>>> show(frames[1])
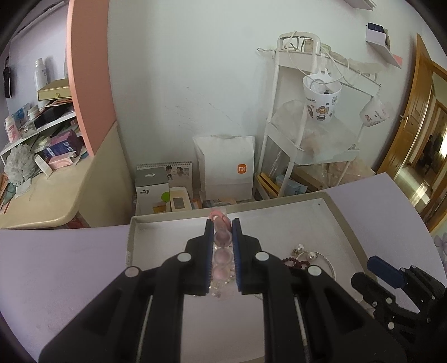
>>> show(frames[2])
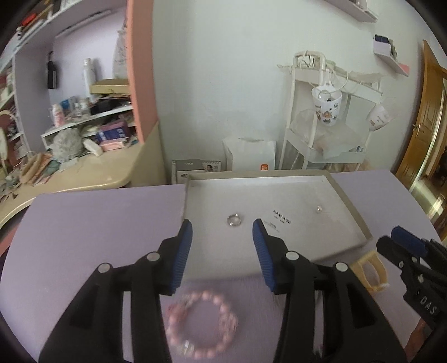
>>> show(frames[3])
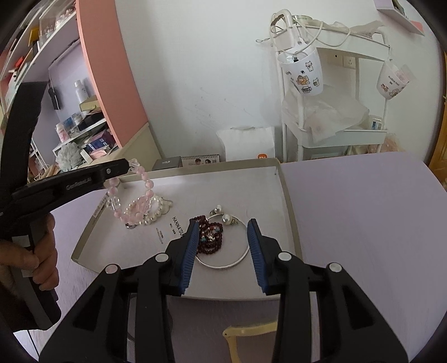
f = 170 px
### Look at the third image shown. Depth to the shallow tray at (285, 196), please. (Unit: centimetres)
20.1 centimetres

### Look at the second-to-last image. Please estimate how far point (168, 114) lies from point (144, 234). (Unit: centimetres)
59.8 centimetres

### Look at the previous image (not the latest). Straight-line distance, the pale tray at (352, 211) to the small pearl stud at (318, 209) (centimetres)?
7.2 centimetres

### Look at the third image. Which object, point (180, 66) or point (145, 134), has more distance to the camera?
point (145, 134)

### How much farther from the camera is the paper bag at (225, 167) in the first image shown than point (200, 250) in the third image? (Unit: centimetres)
51.4 centimetres

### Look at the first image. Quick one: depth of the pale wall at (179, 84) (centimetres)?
51.3 centimetres

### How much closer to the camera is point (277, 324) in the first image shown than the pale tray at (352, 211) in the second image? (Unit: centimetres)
20.7 centimetres

